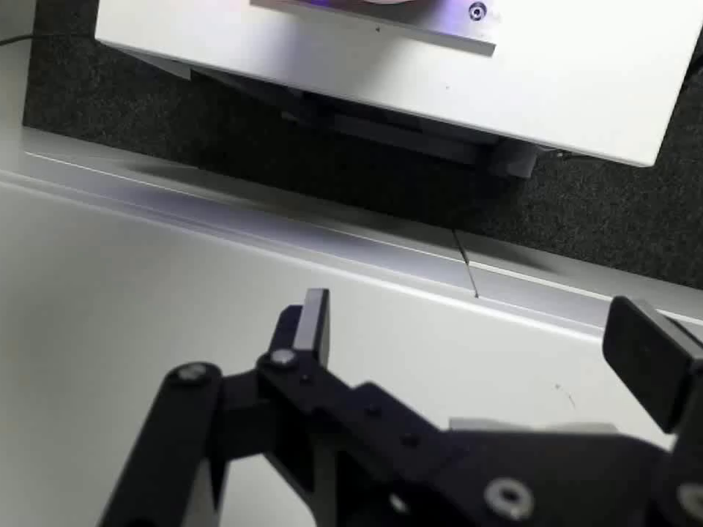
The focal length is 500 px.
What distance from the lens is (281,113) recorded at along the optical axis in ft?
4.109

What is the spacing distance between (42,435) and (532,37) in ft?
1.832

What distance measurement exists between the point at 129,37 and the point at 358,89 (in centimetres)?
25.5

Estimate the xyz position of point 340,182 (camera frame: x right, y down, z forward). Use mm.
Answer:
(-27, -203, 1257)

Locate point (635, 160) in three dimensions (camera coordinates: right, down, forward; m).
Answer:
(0.268, -0.097, 0.473)

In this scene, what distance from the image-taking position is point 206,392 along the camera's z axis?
10.7 cm

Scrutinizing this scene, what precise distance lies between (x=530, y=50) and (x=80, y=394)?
49.9cm

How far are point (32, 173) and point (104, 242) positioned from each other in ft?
0.458

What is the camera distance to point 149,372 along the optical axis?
1.300 feet

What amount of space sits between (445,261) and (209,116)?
958 mm

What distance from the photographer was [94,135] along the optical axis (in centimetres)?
134.3

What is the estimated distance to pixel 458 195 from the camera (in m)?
1.225

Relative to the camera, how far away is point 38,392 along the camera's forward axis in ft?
1.366

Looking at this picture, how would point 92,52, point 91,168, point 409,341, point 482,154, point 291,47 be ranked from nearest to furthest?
point 409,341
point 291,47
point 91,168
point 482,154
point 92,52

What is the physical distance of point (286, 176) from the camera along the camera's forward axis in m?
1.275

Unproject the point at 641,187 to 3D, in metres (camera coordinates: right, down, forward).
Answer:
(0.676, -0.179, 1.172)

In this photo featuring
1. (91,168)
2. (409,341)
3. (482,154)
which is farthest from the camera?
(482,154)

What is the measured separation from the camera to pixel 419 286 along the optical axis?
1.200 feet

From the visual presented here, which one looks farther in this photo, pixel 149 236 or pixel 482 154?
pixel 482 154

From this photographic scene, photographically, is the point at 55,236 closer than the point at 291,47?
Yes

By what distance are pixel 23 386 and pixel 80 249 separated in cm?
13.2

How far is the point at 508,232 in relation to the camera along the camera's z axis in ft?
4.016

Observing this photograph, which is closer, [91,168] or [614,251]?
[91,168]
